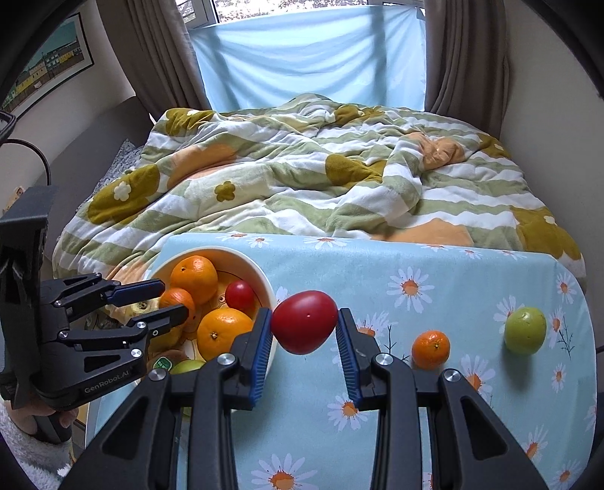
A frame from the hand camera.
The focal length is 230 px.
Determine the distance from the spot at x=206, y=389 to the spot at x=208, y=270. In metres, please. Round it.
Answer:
0.19 m
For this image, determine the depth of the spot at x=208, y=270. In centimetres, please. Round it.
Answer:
24 cm
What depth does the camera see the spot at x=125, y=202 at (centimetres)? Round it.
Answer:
65 cm
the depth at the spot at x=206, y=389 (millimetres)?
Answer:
62 mm
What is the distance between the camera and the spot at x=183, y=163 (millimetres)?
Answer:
678 mm
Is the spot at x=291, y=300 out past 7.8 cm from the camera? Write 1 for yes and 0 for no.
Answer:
1
